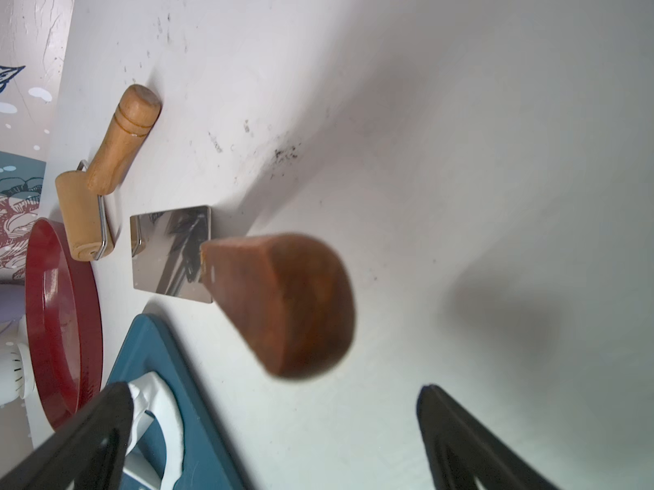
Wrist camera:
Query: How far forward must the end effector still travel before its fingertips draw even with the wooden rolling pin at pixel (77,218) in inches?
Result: 8 inches
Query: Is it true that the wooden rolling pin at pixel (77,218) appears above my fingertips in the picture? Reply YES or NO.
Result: YES
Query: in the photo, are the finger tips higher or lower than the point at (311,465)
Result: Higher
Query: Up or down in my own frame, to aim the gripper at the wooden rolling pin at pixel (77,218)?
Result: Down
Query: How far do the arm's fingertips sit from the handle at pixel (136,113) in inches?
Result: 9 inches
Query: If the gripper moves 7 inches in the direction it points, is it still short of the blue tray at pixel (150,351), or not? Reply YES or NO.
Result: NO
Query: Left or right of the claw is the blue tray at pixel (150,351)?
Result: Left
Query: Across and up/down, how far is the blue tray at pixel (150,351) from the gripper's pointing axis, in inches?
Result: 5 inches left / 5 inches down
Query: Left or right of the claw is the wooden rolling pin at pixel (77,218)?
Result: Left
